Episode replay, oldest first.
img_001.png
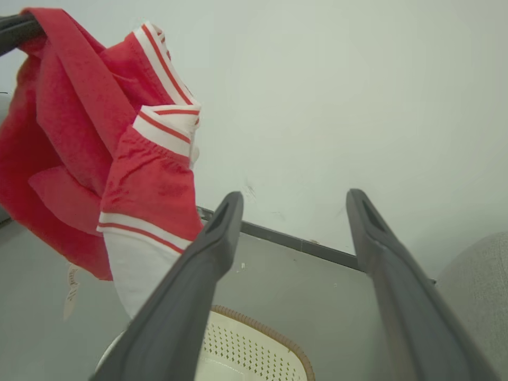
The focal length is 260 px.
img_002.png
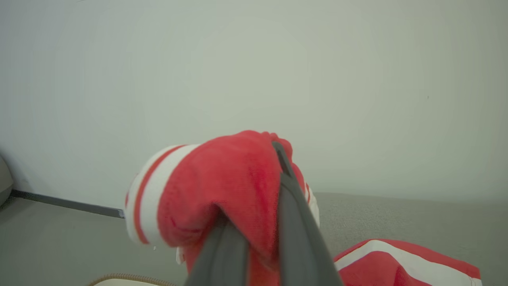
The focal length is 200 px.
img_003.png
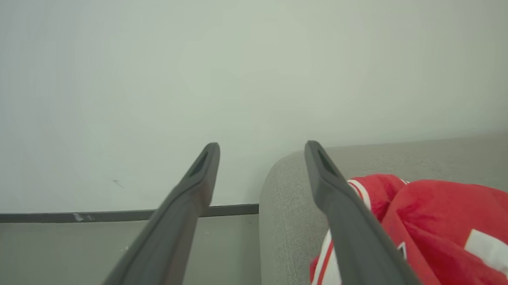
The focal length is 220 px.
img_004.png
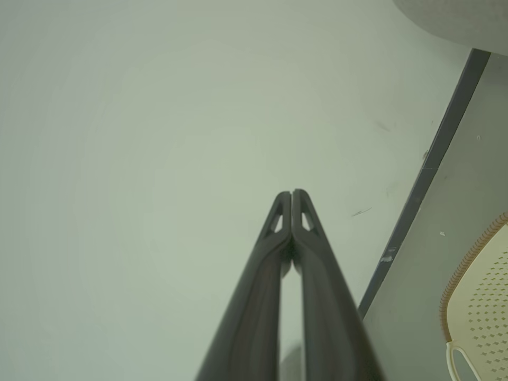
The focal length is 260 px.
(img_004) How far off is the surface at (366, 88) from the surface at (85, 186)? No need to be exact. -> That's roughly 63 cm.
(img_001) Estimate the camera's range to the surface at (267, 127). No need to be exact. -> 57 cm, roughly.
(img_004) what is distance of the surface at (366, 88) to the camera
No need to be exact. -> Roughly 49 cm.
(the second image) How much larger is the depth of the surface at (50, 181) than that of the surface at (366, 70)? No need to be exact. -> Close to 36 cm.
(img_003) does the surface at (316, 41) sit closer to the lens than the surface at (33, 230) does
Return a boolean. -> true
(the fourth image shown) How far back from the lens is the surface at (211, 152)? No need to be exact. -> 57 cm or so.
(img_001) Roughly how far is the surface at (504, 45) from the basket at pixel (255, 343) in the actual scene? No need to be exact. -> Straight line: 57 cm.
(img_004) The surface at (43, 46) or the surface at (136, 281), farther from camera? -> That would be the surface at (136, 281).
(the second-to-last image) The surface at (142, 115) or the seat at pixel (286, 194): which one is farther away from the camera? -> My answer is the surface at (142, 115).
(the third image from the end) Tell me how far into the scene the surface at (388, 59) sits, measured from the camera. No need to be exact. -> The surface at (388, 59) sits about 45 cm away.
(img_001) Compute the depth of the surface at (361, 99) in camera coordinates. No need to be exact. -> 44 cm, roughly.
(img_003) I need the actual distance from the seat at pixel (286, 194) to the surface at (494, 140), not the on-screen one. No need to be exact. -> roughly 42 cm
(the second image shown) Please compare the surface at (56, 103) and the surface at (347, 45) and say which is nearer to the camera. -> The surface at (347, 45) is closer.
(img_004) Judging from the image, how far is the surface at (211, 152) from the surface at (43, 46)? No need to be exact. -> Around 32 cm, point to point.
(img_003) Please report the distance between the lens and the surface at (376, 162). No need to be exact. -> It's roughly 37 cm from the lens.
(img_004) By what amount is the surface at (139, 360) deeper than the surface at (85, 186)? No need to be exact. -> 52 cm, approximately.
